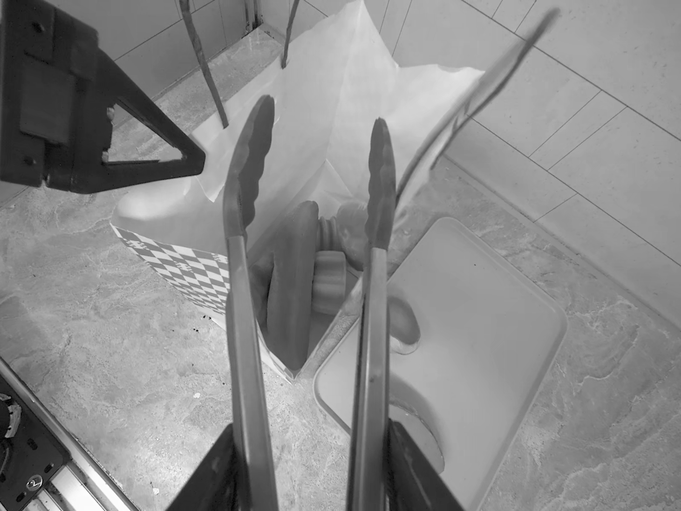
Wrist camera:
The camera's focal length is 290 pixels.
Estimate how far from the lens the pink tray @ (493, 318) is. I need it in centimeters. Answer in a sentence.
The range from the camera to the pink tray @ (493, 318) is 49.2 centimetres.
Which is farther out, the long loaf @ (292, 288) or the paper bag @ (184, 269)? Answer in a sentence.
Seen from the camera, of the long loaf @ (292, 288) and the paper bag @ (184, 269) the further one is the long loaf.
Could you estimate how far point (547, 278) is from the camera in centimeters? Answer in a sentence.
Point (547, 278) appears at a camera distance of 54.6 centimetres.
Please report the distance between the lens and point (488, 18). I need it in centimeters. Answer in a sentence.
The camera sees point (488, 18) at a depth of 45.6 centimetres.
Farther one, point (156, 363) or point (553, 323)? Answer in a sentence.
Comparing point (156, 363) with point (553, 323), the object at greater depth is point (553, 323).
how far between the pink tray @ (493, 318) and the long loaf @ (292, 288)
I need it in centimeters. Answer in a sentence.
The Euclidean distance from the pink tray @ (493, 318) to the long loaf @ (292, 288) measures 34.8 centimetres.
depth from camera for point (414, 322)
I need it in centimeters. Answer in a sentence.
The image puts point (414, 322) at a depth of 41.2 centimetres.
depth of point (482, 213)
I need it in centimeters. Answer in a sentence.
Looking through the camera, point (482, 213) is about 57.2 centimetres away.
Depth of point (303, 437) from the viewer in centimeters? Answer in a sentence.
The distance between the lens and point (303, 437) is 37.5 centimetres.
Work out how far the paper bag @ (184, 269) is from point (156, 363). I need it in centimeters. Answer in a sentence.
The straight-line distance between the paper bag @ (184, 269) and point (156, 363) is 26.0 centimetres.
